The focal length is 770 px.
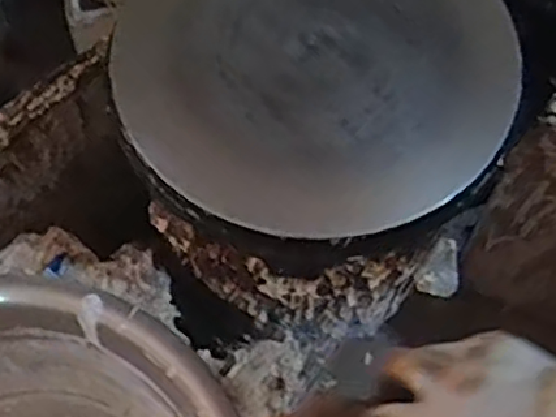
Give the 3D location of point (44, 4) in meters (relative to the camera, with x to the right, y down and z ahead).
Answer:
(-0.584, -0.508, 1.868)

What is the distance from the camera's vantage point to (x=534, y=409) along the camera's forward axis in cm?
38.5

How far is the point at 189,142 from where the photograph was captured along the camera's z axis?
70.3 centimetres

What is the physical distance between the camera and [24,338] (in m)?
0.801

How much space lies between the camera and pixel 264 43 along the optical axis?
74.6 cm

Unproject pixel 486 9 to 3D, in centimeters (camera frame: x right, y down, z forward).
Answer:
(20.9, -20.3, 79.9)

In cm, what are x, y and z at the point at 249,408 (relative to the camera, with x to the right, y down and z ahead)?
(-3.4, 21.8, 84.3)

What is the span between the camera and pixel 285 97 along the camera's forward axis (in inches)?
28.37

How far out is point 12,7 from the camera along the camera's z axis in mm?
1837

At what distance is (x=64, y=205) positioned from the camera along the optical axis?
111.7 cm

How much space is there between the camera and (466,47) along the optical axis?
771 millimetres

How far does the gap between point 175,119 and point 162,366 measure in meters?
0.235

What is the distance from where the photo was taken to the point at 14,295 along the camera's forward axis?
28.89 inches

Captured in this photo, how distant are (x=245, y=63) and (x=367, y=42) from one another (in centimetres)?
12.1
